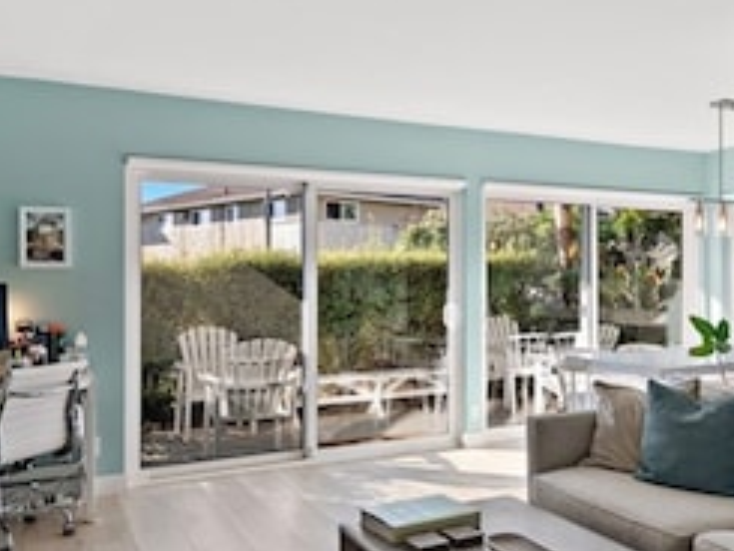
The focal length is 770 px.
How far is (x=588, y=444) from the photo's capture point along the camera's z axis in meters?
3.40

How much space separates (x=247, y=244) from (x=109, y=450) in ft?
4.98

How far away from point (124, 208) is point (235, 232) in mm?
706

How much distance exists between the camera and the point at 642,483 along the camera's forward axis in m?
2.98

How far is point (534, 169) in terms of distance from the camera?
5991 mm

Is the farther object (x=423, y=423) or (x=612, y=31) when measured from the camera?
(x=423, y=423)

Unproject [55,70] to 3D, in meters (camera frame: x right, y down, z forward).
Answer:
(-1.66, -1.13, 4.54)

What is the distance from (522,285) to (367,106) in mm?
1981

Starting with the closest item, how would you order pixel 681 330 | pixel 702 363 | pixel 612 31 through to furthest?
pixel 612 31 < pixel 702 363 < pixel 681 330

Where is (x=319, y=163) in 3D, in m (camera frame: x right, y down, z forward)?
(-0.27, -0.75, 5.28)

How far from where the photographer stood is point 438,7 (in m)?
3.35

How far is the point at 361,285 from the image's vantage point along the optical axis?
554cm

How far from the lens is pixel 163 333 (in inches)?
198

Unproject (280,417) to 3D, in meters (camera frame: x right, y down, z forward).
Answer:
(-0.54, 0.97, 5.35)

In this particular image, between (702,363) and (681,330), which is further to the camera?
(681,330)

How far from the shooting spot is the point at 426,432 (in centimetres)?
577

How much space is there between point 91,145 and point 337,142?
4.97 feet

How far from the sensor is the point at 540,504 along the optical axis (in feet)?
10.5

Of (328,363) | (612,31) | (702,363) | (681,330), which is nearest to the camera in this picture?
(612,31)

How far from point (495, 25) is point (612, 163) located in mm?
3157

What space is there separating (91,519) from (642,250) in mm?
4753

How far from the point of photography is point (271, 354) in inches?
209

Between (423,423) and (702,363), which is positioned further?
(423,423)
